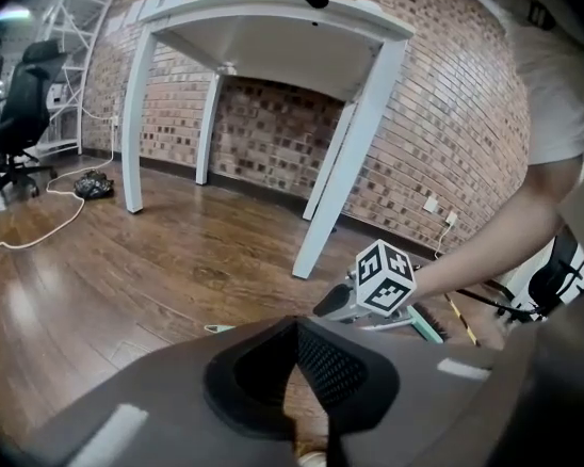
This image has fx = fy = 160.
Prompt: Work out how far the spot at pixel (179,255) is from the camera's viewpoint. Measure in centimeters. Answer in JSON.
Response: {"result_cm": 43.5}

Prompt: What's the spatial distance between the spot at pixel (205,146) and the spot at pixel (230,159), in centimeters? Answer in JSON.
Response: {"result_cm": 17.3}

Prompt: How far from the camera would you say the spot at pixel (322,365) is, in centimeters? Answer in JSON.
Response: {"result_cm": 6.8}

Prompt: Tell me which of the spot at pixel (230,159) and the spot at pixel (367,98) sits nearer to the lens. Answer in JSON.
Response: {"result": "spot at pixel (367,98)"}

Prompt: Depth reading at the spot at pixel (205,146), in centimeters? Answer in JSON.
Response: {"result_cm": 82.7}

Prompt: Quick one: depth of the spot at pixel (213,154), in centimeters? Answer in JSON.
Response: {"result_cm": 91.2}

